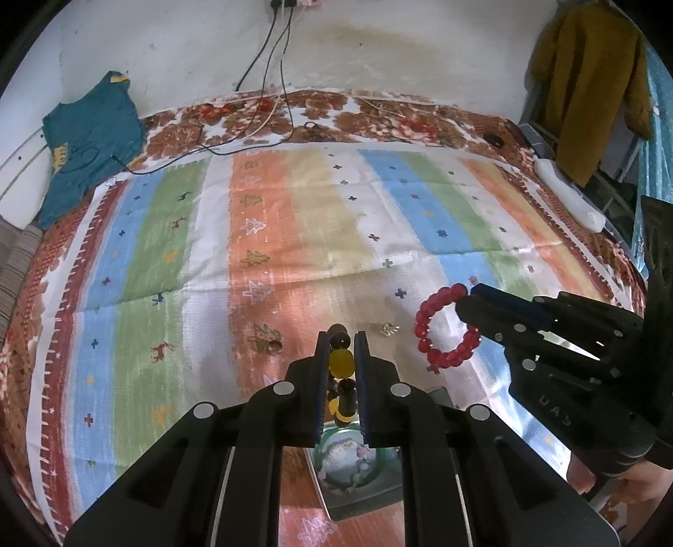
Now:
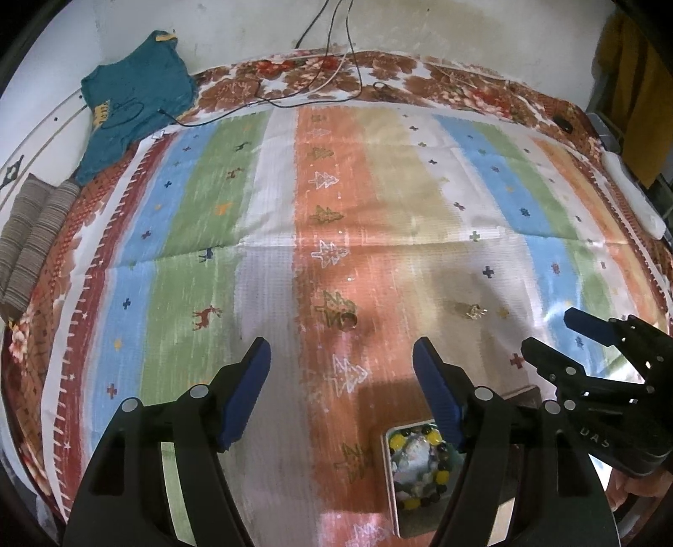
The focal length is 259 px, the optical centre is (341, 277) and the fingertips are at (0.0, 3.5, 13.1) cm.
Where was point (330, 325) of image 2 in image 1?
[260, 351]
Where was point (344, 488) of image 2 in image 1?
[288, 486]
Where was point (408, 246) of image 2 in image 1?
[325, 279]
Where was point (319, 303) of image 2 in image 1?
[251, 334]
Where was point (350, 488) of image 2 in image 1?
[293, 486]
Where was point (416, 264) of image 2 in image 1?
[332, 294]
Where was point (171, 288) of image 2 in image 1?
[131, 329]
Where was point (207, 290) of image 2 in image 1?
[161, 329]
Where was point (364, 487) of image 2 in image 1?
[306, 485]
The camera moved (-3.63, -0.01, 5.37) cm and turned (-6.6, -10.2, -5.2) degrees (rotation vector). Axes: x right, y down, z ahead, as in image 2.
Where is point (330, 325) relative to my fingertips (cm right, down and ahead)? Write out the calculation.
In image 1: (260, 351)
Lens distortion: too large to triangulate
Estimated depth ≈ 24.6 cm
Right of the camera = (x - centre x) · depth / focal length = (330 - 341) · 24.6 / 259 = -1.0 cm
Down from the camera = (y - centre y) · depth / focal length = (325 - 277) · 24.6 / 259 = 4.6 cm
From the fingertips = (right, down, depth) - fingertips = (-1.0, 4.6, 24.6) - (0.0, 3.5, 13.1) = (-1.0, 1.1, 11.5) cm
Between the fingers? no
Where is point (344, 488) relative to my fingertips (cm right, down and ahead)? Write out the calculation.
In image 1: (288, 486)
Lens distortion: large, but it has little effect on this depth
With the camera's turn undone = (288, 486) rotated by (6.6, 10.2, 5.2) degrees = (322, 434)
Parallax in y = 434 - 488 = -54 px
Pixels from centre = 434 - 277 = 157 px
Depth = (focal length · move down - pixels from centre · move ahead) / parallax = (259 · (-0.01) - 157 · 5.37) / (-54) = (-2.59 - 843.09) / (-54) = -845.68 / (-54) = 15.7 cm
Right of the camera ≈ 0.3 cm
Down from the camera ≈ 16.9 cm
From the fingertips = (right, down, depth) - fingertips = (0.3, 16.9, 15.7) - (0.0, 3.5, 13.1) = (0.3, 13.4, 2.6) cm
Between the fingers? no
